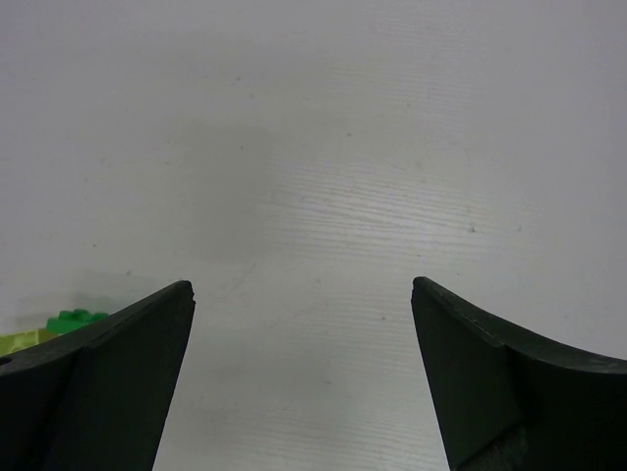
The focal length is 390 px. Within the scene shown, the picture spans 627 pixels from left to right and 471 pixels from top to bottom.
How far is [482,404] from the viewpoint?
0.085 meters

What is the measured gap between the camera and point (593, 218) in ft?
1.001

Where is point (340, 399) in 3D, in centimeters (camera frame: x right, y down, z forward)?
(2.0, 12.1, 28.6)

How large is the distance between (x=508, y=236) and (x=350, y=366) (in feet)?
0.522

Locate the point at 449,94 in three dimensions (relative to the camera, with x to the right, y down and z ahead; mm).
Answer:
(111, -115, 317)

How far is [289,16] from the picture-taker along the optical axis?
324 mm

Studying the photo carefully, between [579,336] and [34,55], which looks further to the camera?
[34,55]

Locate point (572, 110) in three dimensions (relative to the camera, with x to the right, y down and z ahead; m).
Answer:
(0.214, -0.103, 0.316)

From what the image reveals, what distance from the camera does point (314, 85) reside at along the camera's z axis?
316 millimetres

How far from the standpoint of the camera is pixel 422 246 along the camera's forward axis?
0.986 feet

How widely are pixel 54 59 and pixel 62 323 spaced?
21.6cm

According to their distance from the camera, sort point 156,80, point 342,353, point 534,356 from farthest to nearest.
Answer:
point 156,80, point 342,353, point 534,356

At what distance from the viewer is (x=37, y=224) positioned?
11.80 inches

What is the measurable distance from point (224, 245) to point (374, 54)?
0.651 feet

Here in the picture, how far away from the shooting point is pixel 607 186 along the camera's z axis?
0.309 metres

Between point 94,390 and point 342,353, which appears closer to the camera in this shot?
point 94,390

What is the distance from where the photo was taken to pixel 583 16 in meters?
0.327

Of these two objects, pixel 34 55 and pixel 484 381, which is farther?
pixel 34 55

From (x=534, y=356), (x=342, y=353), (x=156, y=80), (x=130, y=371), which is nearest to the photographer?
(x=534, y=356)

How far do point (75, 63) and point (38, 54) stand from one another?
0.031 meters

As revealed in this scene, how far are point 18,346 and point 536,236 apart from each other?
39.4 cm

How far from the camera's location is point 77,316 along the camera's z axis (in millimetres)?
272

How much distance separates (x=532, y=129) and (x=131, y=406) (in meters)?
0.337
